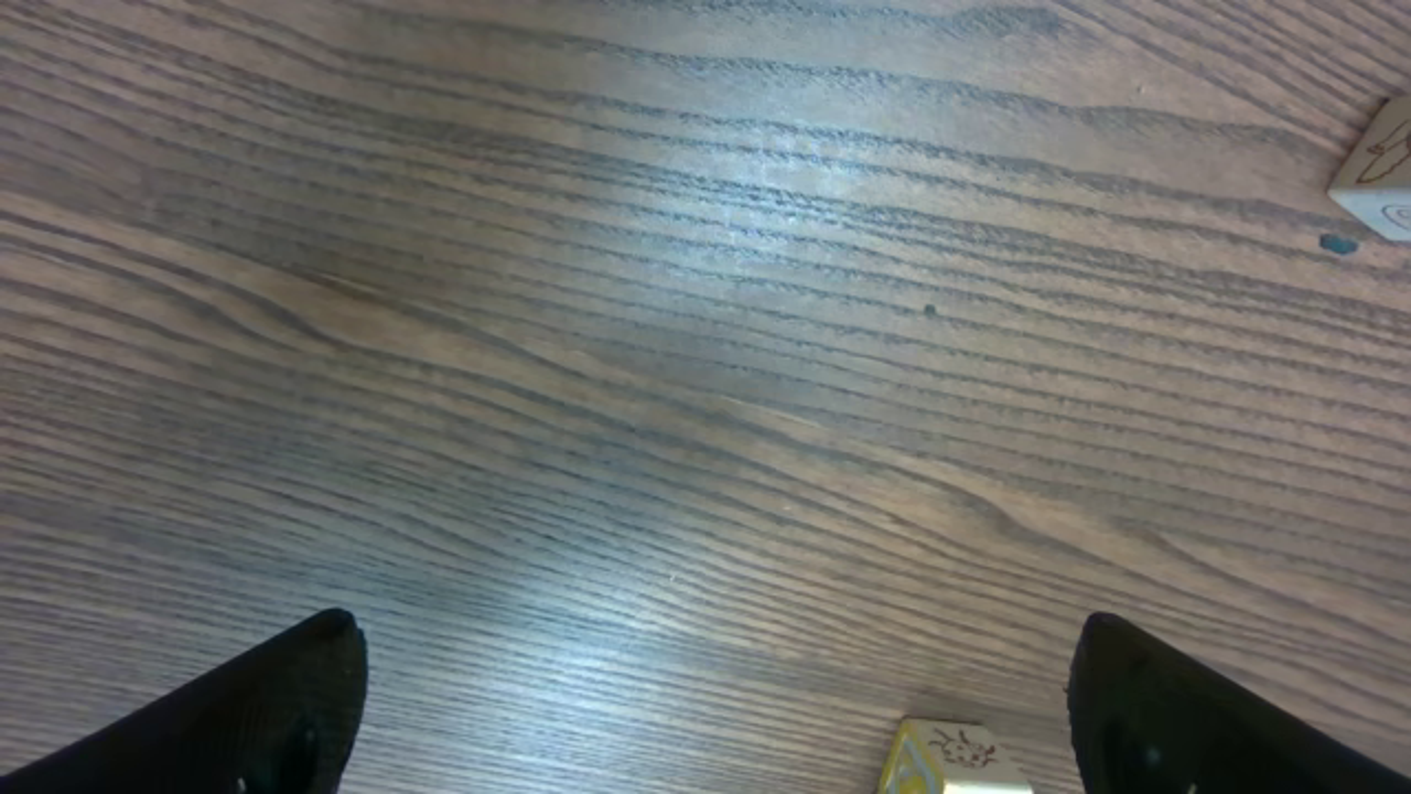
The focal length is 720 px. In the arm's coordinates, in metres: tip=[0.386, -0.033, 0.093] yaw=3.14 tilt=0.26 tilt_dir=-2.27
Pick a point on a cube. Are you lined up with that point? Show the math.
Cube: at (949, 759)
Where the gripper would land: (642, 428)
Error right in the picture ≈ 0.090 m
Error up in the picture ≈ -0.105 m
Picture right, in the arm's axes = (cos(yaw), sin(yaw)) = (cos(3.14), sin(3.14)) = (-1.000, 0.002)
Picture up, in the arm's axes = (-sin(yaw), cos(yaw)) = (-0.002, -1.000)
Move = error right × picture right + error up × picture up = 0.090 × (-1.000, 0.002) + (-0.105) × (-0.002, -1.000) = (-0.090, 0.105) m
Goal = tip + move = (0.386, -0.033) + (-0.090, 0.105) = (0.296, 0.072) m
Distance to move = √((-0.090)² + 0.105²) = 0.138 m
Lined up (within 0.02 m)? 0.138 ≥ 0.02, so no
